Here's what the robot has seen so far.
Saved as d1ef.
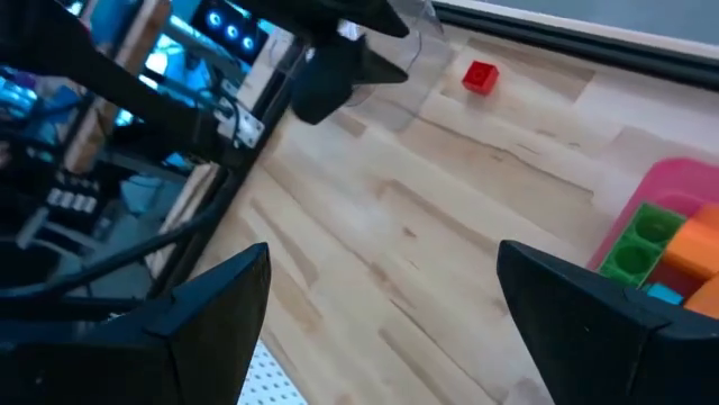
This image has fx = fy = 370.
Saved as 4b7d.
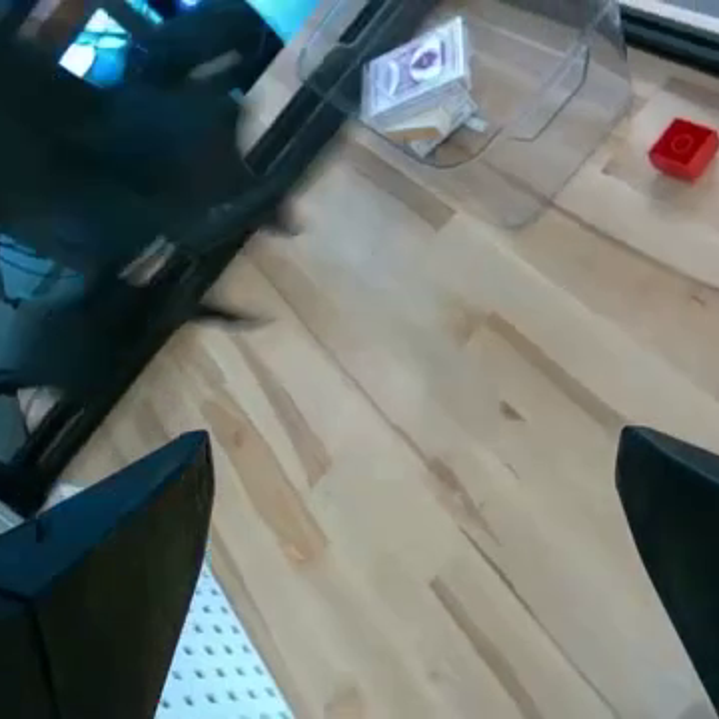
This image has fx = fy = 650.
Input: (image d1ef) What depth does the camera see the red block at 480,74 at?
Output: The depth is 452 millimetres.
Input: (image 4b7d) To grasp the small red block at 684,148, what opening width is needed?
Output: Around 39 millimetres, I'd say.
